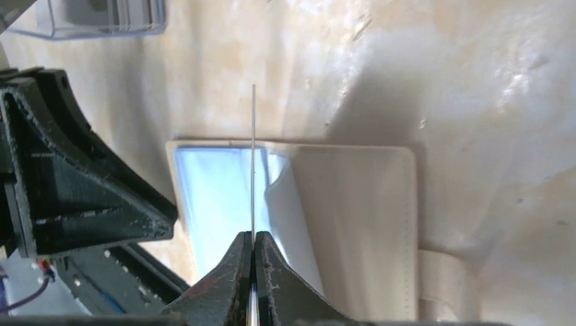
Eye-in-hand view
Compare the surface at 441,6 with the surface at 136,24: which one is closer to the camera? surface at 441,6
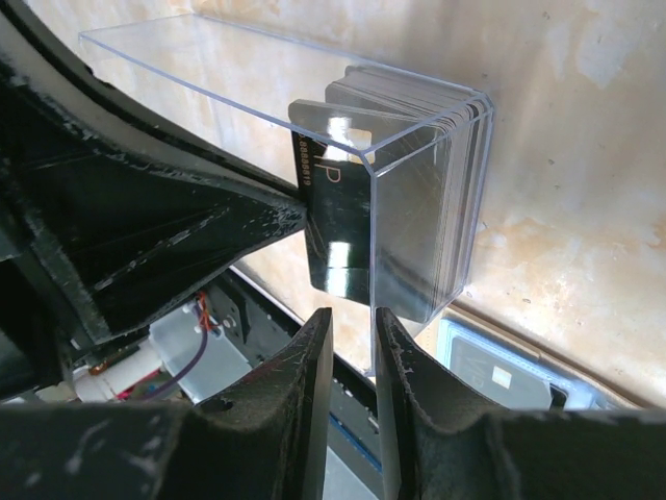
Compare the surface at 636,330 with the surface at 26,181: which one is closer to the camera? surface at 26,181
